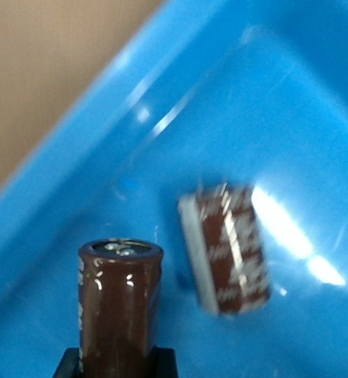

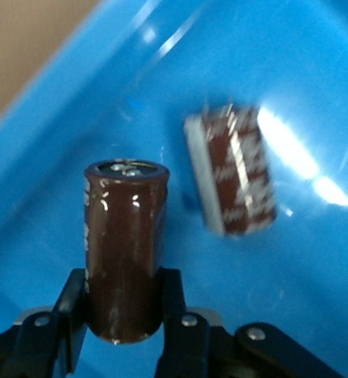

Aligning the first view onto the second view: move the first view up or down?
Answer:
up
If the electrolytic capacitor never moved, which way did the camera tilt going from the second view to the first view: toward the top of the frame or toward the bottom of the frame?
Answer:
toward the top of the frame
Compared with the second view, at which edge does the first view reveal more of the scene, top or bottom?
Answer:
top
